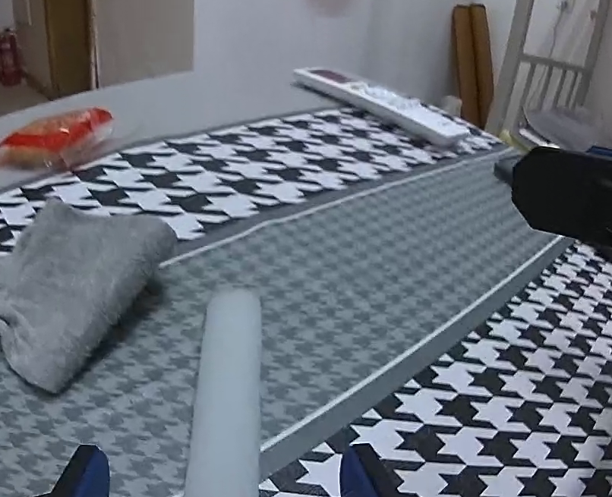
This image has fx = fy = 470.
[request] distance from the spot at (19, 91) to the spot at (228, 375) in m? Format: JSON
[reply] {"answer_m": 3.383}
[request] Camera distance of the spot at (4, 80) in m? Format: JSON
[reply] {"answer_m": 2.799}
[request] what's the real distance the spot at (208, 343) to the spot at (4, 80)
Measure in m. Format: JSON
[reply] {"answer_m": 3.640}
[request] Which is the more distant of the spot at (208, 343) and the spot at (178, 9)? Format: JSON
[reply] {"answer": "spot at (178, 9)"}
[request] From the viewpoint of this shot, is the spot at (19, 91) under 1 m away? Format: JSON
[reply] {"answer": false}
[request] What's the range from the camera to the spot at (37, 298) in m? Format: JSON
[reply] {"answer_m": 0.164}
